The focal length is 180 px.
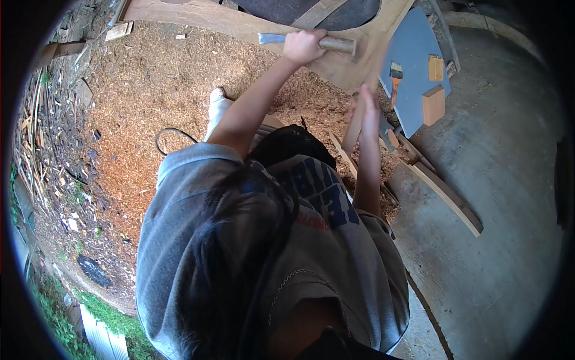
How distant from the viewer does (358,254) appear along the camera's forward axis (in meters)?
0.204

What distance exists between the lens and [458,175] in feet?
2.093

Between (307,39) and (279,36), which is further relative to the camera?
(279,36)

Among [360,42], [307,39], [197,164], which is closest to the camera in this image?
[197,164]

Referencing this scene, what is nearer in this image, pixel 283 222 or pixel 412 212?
pixel 283 222

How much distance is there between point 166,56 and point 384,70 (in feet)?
3.970

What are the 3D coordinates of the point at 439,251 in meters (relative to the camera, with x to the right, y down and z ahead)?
(0.695, 0.317, 0.597)

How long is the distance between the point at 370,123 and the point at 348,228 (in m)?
0.218

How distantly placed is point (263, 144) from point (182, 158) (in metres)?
0.166

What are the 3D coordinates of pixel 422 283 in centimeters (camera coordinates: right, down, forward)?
(61.1, 46.8, 58.8)

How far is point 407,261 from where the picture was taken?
709mm

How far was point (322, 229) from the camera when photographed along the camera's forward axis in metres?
0.219

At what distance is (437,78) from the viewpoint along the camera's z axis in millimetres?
475

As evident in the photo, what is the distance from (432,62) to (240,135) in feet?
2.521

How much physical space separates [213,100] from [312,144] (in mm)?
937

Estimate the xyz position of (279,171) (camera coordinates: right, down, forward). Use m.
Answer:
(-0.018, -0.019, 0.310)

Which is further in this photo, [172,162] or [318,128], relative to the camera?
[318,128]

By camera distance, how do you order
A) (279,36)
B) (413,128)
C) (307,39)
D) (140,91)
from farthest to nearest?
(140,91), (413,128), (279,36), (307,39)

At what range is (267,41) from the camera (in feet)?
1.045

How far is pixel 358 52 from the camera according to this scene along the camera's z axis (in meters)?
0.373

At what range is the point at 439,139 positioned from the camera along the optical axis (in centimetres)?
78.9

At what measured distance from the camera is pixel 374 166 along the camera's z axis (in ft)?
1.143

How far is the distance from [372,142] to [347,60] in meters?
0.242
